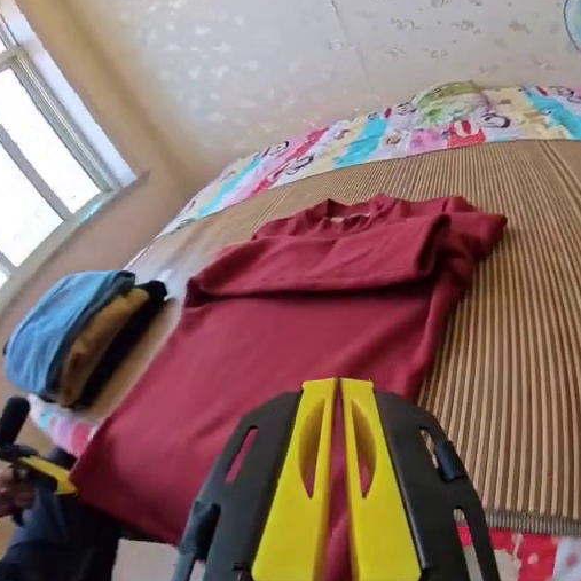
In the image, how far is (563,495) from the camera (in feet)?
0.620

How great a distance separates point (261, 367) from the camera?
54.0 centimetres

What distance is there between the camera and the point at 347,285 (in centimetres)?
56.1

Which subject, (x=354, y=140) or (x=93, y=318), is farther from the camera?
(x=354, y=140)

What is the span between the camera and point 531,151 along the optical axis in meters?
0.805

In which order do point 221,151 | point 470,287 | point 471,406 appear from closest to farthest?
point 471,406 → point 470,287 → point 221,151

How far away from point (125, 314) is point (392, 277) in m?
0.788

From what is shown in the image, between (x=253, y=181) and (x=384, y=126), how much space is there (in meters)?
0.769

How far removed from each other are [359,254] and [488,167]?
567 mm

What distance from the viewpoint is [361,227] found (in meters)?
0.772

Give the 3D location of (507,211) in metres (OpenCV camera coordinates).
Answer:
(0.452, -0.202, 0.604)

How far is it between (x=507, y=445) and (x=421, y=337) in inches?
7.78

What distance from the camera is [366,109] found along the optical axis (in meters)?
2.073

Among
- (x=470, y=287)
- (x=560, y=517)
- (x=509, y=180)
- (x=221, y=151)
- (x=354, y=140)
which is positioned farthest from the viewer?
(x=221, y=151)

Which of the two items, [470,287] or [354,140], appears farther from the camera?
[354,140]

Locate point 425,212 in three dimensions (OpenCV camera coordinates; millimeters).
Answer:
(293, -188, 689)

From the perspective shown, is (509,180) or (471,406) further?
(509,180)

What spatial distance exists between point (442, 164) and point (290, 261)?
2.094 ft

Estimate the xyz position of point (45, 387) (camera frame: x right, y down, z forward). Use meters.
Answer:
(-0.674, 0.204, 0.710)

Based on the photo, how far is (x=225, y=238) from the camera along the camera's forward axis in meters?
1.248

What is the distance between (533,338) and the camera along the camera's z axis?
34.7 cm

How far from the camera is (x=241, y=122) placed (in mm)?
2486

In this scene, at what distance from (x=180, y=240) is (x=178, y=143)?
5.552 ft
